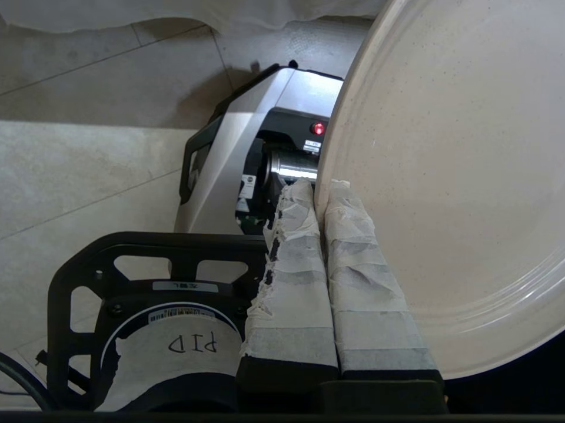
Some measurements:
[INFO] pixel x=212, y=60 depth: 40.5 inches
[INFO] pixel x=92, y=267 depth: 9.2 inches
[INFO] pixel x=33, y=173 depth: 40.2 inches
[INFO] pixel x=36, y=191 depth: 41.0 inches
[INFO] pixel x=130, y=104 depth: 40.1 inches
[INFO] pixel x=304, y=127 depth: 35.7 inches
